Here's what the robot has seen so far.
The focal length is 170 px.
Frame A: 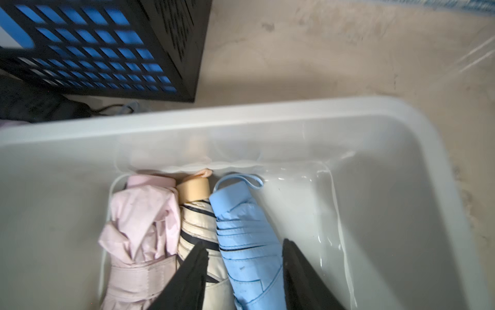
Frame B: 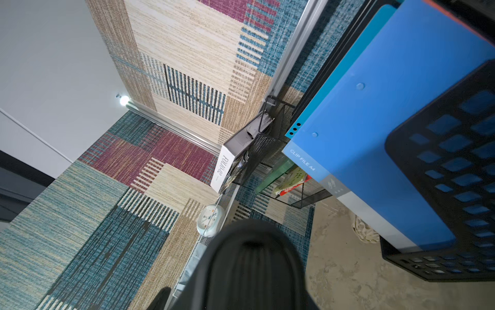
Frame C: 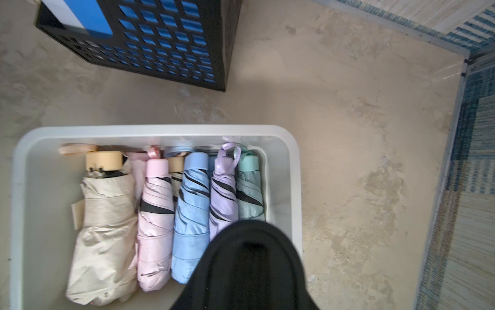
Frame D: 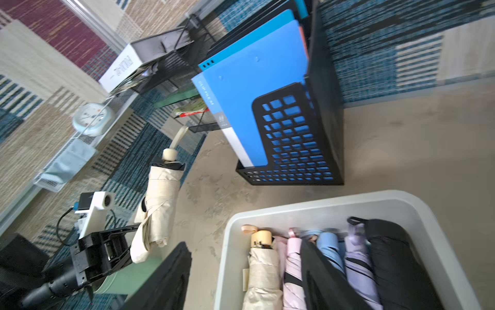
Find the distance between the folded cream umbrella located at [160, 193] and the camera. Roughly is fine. Around 33 cm
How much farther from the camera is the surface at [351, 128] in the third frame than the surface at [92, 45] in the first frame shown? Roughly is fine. 17 cm
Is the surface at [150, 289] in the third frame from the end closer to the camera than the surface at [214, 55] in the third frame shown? No
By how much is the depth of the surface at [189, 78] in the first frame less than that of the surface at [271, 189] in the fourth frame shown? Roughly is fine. 25 cm
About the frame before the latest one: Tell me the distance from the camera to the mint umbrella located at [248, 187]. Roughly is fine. Around 27 cm
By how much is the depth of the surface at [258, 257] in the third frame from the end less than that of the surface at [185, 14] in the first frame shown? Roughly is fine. 15 cm
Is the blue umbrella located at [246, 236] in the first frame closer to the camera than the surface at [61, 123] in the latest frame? Yes
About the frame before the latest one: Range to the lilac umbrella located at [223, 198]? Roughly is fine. Around 23 cm
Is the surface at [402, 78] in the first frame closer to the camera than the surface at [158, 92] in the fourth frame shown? Yes
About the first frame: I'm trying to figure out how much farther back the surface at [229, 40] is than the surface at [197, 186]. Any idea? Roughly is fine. Around 10 cm
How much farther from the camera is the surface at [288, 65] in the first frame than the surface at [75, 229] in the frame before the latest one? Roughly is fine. 7 cm
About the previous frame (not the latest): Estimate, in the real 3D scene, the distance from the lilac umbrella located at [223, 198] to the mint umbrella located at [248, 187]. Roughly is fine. Around 5 cm
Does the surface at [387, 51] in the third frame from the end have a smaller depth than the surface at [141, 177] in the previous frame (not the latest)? Yes
